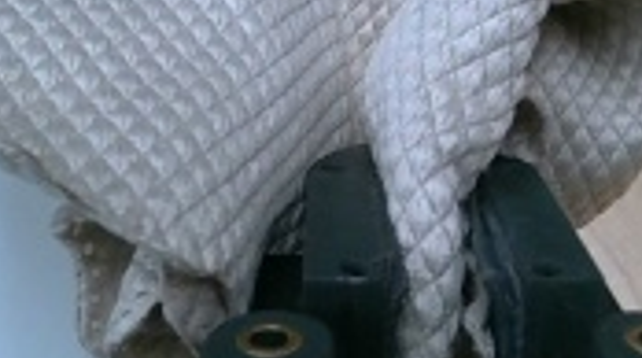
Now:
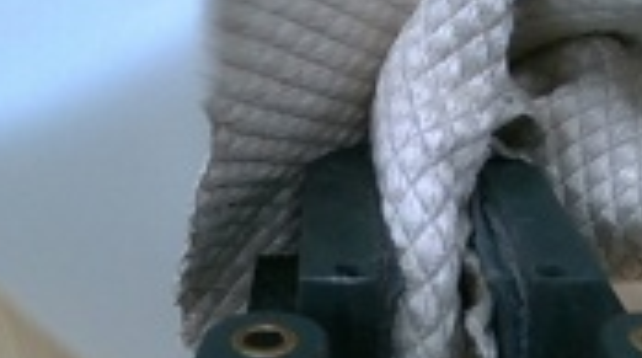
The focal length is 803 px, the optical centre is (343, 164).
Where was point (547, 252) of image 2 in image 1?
on the gripper
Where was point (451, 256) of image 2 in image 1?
moved
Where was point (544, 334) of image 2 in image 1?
on the gripper
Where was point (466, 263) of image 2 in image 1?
moved
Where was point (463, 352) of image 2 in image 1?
moved
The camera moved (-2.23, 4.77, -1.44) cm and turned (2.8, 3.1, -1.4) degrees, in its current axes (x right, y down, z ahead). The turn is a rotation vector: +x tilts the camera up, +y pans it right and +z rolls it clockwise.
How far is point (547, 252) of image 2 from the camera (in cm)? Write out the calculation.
Same point in image 1: it moves with the camera, so can't triangulate
Depth ≈ 8.0 cm
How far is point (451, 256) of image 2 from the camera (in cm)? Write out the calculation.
Same point in image 1: it moved, so can't triangulate
Depth ≈ 8.4 cm
